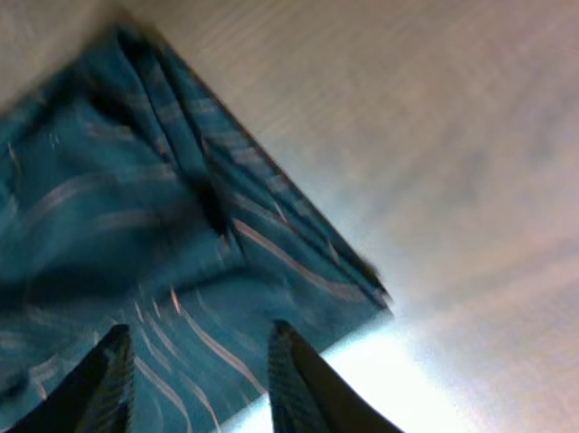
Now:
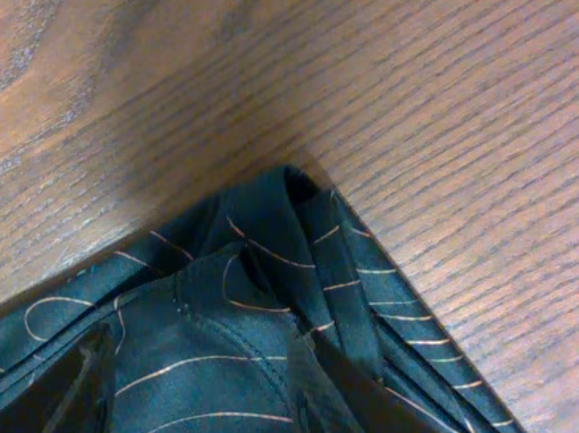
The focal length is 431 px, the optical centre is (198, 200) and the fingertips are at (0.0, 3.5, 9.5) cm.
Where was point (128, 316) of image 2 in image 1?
[21, 158]
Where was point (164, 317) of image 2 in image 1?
[45, 153]
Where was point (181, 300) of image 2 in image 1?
[55, 138]
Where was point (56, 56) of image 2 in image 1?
out of view
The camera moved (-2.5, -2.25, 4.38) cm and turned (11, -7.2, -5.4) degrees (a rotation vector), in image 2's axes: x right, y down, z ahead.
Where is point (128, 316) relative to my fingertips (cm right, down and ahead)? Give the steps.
In image 1: (21, 158)
Lens distortion: small
Without the rotation = (21, 158) rotated by (-11, 7.2, 5.4) degrees = (83, 228)
Disparity in y = 228 − 316 = -88 px
Pixels from centre = 228 − 200 = 28 px
Depth = (focal length × move down − pixels from centre × move ahead) ÷ disparity = (431 × (-2.25) − 28 × 4.38) ÷ (-88) = (-969.75 − 122.64) ÷ (-88) = -1092.39 ÷ (-88) = 12.4 cm
Right of the camera = (x − centre x) × depth ÷ focal length = (128 − 198) × 12.4 ÷ 431 = -2.0 cm
Down from the camera = (y − centre y) × depth ÷ focal length = (316 − 200) × 12.4 ÷ 431 = 3.3 cm
Offset = (right, down, depth) − fingertips = (-2.0, 3.3, 12.4) − (0.0, 3.5, 9.5) = (-2.0, -0.2, 2.9) cm
Between the fingers? no
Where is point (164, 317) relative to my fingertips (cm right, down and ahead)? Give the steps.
In image 1: (45, 153)
Lens distortion: small
Without the rotation = (45, 153) rotated by (-11, 7.2, 5.4) degrees = (105, 225)
Disparity in y = 225 − 317 = -92 px
Pixels from centre = 225 − 200 = 25 px
Depth = (focal length × move down − pixels from centre × move ahead) ÷ disparity = (431 × (-2.25) − 25 × 4.38) ÷ (-92) = (-969.75 − 109.5) ÷ (-92) = -1079.25 ÷ (-92) = 11.7 cm
Right of the camera = (x − centre x) × depth ÷ focal length = (164 − 198) × 11.7 ÷ 431 = -0.9 cm
Down from the camera = (y − centre y) × depth ÷ focal length = (317 − 200) × 11.7 ÷ 431 = 3.2 cm
Offset = (right, down, depth) − fingertips = (-0.9, 3.2, 11.7) − (0.0, 3.5, 9.5) = (-0.9, -0.3, 2.2) cm
Between the fingers? no
